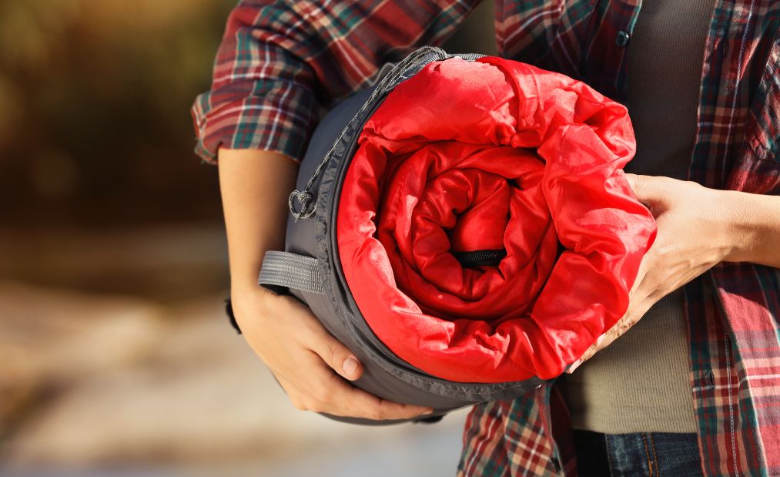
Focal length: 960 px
Along the camera's viewing axis, the spot at pixel [564, 187] is 63.7 cm out.
The segment joining the shirt cuff @ [254, 118] and the spot at pixel [564, 187] has a length of 30.5 cm.
The distance of the spot at pixel [587, 136] from the spot at pixel [504, 280] is about 11.0 cm.
The depth of the shirt cuff is 82.3 cm.
The spot at pixel [555, 334] is at a depth of 62.4 cm.
